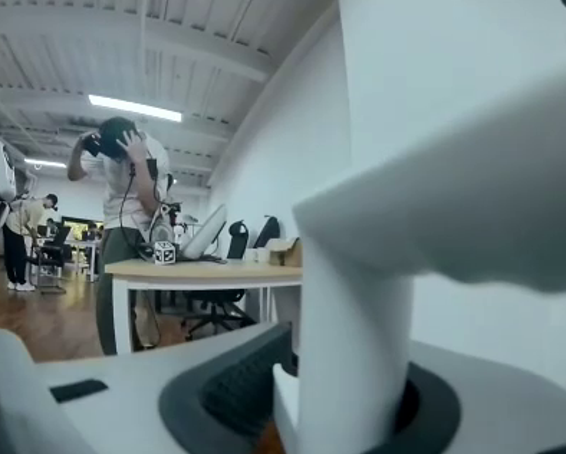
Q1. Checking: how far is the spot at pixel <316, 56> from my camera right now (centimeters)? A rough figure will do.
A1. Around 148 centimeters.

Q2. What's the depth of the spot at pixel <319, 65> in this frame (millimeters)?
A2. 1430 millimeters, roughly.

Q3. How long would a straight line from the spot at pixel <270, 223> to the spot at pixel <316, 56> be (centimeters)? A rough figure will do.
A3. Approximately 146 centimeters.

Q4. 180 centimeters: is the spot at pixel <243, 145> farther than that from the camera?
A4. Yes

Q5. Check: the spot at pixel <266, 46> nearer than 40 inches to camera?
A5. No

